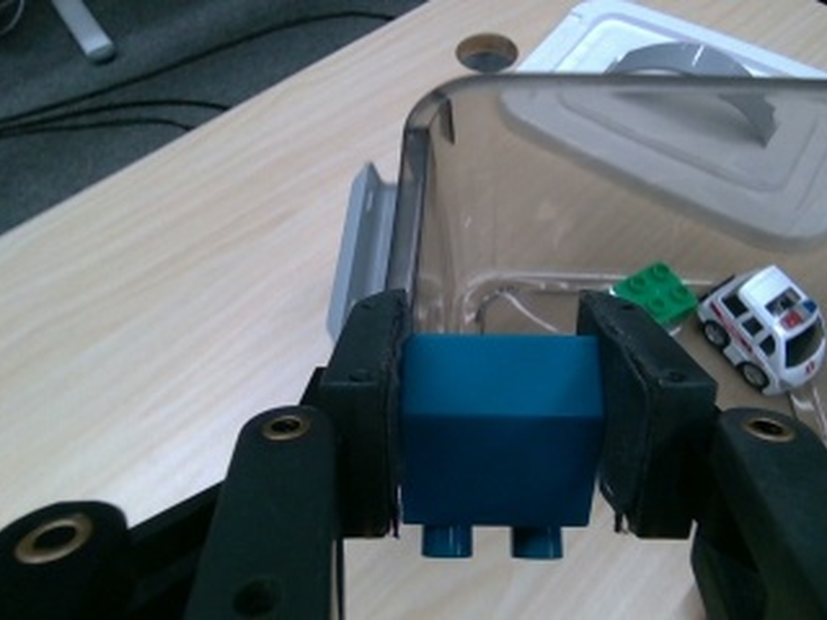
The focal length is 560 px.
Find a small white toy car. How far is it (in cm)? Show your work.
Location: (761, 316)
Opposite edges: (724, 282), (812, 376)
Span in the image = √((812 − 724)² + (376 − 282)²) = 129 px
True span ≈ 6.5 cm
Distance from the camera = focal length × true span / span in the image = 560 × 6.5 / 129 = 28.2 cm
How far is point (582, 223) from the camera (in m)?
0.314
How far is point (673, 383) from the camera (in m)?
0.075
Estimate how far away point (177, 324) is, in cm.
33.1
